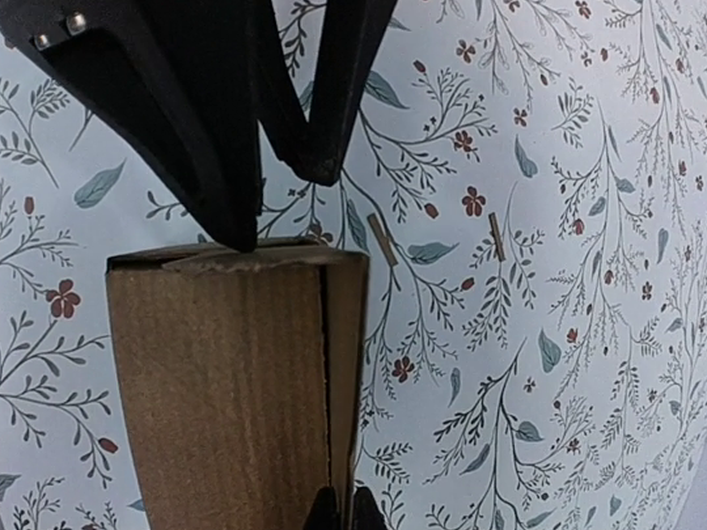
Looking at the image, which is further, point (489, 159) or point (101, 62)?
point (489, 159)

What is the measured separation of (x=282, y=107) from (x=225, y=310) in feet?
0.182

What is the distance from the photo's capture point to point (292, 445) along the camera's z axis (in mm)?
110

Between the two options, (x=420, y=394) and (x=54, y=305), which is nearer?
(x=54, y=305)

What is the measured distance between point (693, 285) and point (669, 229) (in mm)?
79

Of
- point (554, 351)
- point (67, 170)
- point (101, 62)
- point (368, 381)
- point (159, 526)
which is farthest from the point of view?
point (554, 351)

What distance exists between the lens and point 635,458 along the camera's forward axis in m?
0.350

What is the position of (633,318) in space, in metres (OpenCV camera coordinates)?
(0.232, 0.043, 0.319)

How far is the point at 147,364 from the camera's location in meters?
0.102

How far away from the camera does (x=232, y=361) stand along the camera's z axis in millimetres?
107

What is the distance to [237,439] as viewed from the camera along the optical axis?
0.108 m

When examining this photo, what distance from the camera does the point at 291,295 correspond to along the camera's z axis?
0.353 ft

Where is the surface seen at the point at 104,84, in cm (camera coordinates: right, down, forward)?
(-5.2, -3.9, 7.9)

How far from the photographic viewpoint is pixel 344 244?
0.754 ft

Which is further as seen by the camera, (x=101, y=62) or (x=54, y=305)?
(x=54, y=305)

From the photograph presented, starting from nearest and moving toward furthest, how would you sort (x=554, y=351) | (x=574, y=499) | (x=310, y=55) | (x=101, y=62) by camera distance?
(x=101, y=62) < (x=310, y=55) < (x=554, y=351) < (x=574, y=499)

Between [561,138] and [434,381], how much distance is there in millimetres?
183

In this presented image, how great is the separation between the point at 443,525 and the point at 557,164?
0.854 feet

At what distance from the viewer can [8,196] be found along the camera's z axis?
0.170 metres

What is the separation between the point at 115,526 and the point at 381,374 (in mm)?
180

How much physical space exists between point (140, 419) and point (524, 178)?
250 mm

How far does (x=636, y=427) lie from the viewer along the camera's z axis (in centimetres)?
34.2

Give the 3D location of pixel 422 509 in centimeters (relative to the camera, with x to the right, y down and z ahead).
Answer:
(4.7, 16.2, 26.5)
